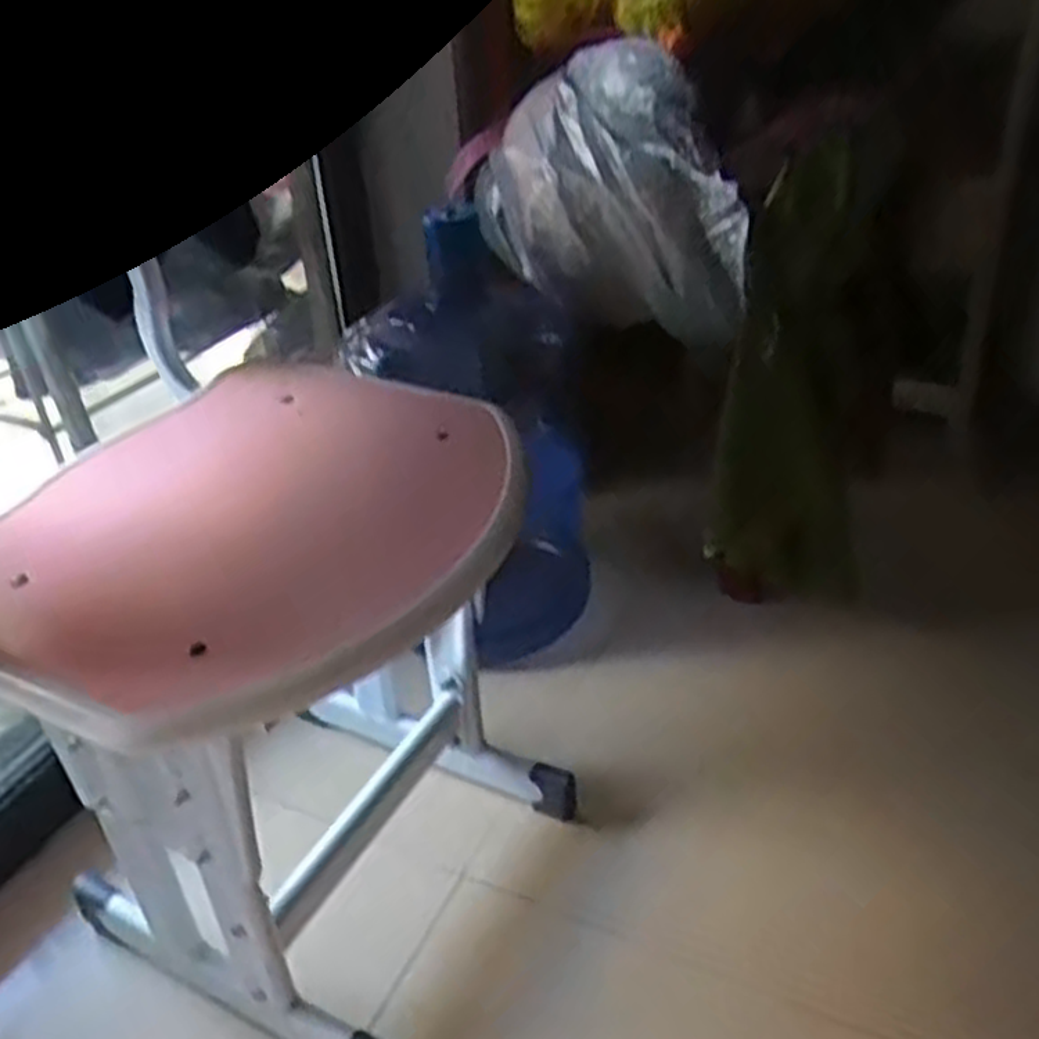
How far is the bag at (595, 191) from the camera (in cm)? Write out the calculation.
Edge pixels: (618, 36), (618, 327)
Actual size ≈ 29.6 cm
Size in the image = 327 - 36 = 291 px
Focal length ≈ 1000 px
Depth = focal length * actual size / size in the image = 1000 * 29.6 / 291 = 101.7 cm
